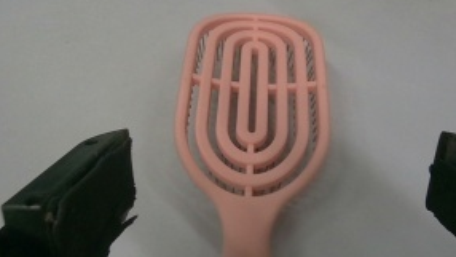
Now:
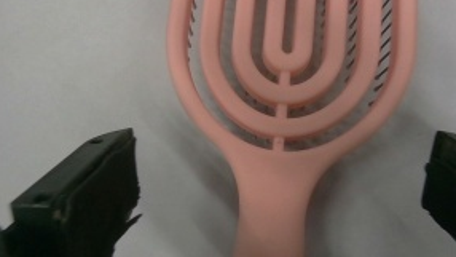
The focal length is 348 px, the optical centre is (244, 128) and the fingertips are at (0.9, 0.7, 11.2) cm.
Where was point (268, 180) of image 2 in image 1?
[242, 216]
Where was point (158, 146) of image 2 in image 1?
[162, 205]
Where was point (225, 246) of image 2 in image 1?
out of view
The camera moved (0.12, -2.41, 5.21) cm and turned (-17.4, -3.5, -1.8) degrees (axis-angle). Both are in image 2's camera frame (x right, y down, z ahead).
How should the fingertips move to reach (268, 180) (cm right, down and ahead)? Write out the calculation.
Same point in image 1: (242, 216)
Lens distortion: small
Without the rotation = (242, 216) rotated by (17.4, 3.5, 1.8) degrees = (262, 109)
Shift in y = 109 - 180 = -71 px
Pixels from centre = 109 - 128 = -19 px
Depth = (focal length · move down - pixels from centre · move ahead) / shift = (348 · (-2.41) - (-19) · 5.21) / (-71) = (-838.68 - (-98.99)) / (-71) = -739.69 / (-71) = 10.4 cm
Right of the camera = (x - centre x) · depth / focal length = (268 - 244) · 10.4 / 348 = 0.7 cm
Down from the camera = (y - centre y) · depth / focal length = (180 - 128) · 10.4 / 348 = 1.6 cm
From the fingertips = (right, down, depth) - fingertips = (0.7, 1.6, 10.4) - (0.9, 0.7, 11.2) = (-0.2, 0.9, -0.8) cm
Between the fingers? yes
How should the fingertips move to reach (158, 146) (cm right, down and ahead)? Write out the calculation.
Same point in image 1: (162, 205)
Lens distortion: small
Without the rotation = (162, 205) rotated by (17.4, 3.5, 1.8) degrees = (185, 96)
Shift in y = 96 - 146 = -50 px
Pixels from centre = 96 - 128 = -32 px
Depth = (focal length · move down - pixels from centre · move ahead) / shift = (348 · (-2.41) - (-32) · 5.21) / (-50) = (-838.68 - (-166.72)) / (-50) = -671.96 / (-50) = 13.4 cm
Right of the camera = (x - centre x) · depth / focal length = (158 - 244) · 13.4 / 348 = -3.3 cm
Down from the camera = (y - centre y) · depth / focal length = (146 - 128) · 13.4 / 348 = 0.7 cm
From the fingertips = (right, down, depth) - fingertips = (-3.3, 0.7, 13.4) - (0.9, 0.7, 11.2) = (-4.2, 0.0, 2.2) cm
Between the fingers? no
